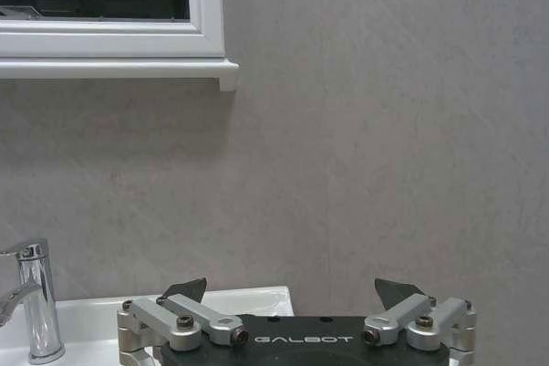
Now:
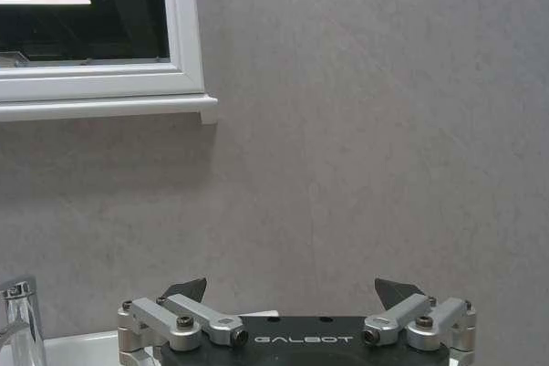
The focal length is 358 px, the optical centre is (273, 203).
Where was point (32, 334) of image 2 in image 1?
[44, 295]
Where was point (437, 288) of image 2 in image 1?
[451, 274]
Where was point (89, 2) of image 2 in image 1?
out of view
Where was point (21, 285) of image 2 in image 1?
[33, 247]
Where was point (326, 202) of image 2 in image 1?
[344, 179]
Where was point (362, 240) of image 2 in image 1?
[378, 220]
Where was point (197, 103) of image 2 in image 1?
[216, 68]
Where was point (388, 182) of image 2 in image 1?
[410, 161]
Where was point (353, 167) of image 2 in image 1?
[374, 144]
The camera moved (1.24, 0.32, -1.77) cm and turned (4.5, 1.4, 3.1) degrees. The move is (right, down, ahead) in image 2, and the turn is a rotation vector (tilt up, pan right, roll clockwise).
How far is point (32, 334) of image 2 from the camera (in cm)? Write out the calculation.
Match in image 1: (44, 295)
Lens distortion: small
Corrected for the turn = (44, 295) rotated by (-4.5, -1.4, -3.1) degrees = (32, 341)
Disparity in y = 341 − 334 = 7 px, too small to triangulate
Depth by eye ≈ 53.1 cm
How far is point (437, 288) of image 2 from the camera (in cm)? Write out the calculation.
Match in image 1: (451, 274)
Lens distortion: small
Corrected for the turn = (451, 274) rotated by (-4.5, -1.4, -3.1) degrees = (448, 293)
Disparity in x = 448 − 437 = 11 px
Pixels from centre = 448 − 273 = 175 px
Depth = (focal length × move right − pixels from centre × move ahead) / disparity = (358 × 1.24 − 175 × (-1.77)) / 11 = (443.92 − (-309.75)) / 11 = 753.67 / 11 = 68.5 cm
